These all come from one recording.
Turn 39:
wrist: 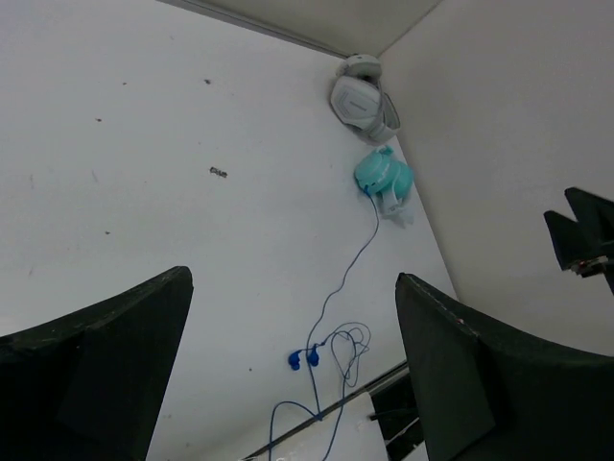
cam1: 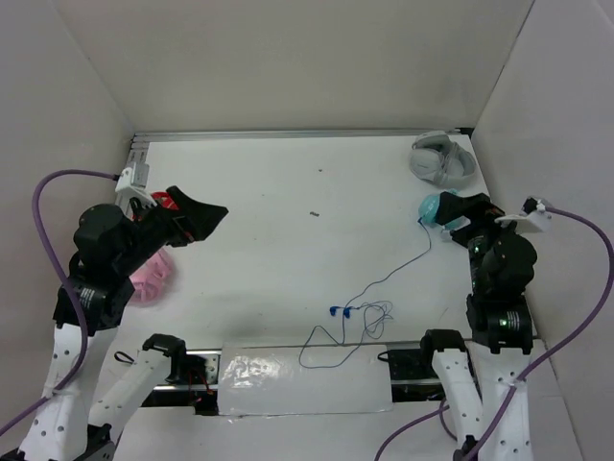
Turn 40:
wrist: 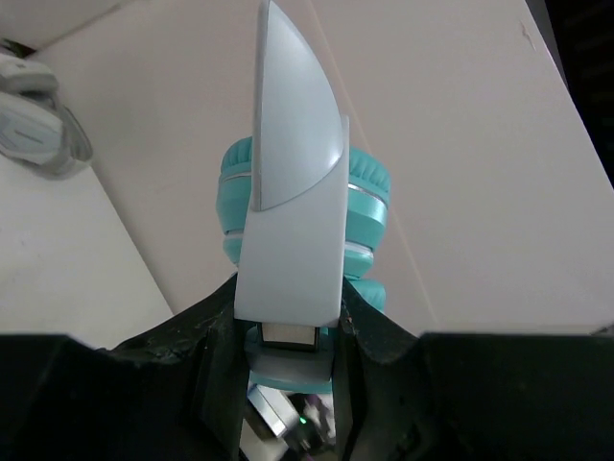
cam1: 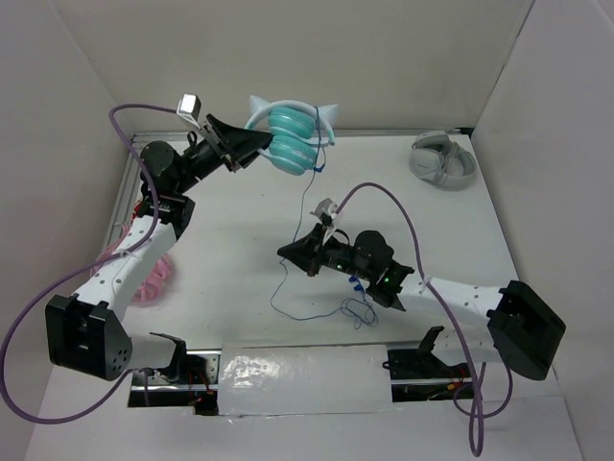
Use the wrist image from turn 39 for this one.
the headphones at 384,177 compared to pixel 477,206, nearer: the headphones at 384,177
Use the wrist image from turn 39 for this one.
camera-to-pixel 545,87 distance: 29.3 inches
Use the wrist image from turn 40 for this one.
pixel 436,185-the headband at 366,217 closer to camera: the headband at 366,217
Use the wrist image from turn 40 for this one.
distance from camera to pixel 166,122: 31.1 inches
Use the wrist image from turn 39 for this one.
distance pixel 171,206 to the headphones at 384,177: 16.3 inches
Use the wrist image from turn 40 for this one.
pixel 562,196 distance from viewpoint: 29.5 inches
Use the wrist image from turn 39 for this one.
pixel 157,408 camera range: 4.8 inches
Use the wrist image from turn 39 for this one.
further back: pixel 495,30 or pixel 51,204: pixel 495,30
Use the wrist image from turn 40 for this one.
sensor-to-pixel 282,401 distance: 11.2 inches
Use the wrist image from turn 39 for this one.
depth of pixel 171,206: 20.0 inches
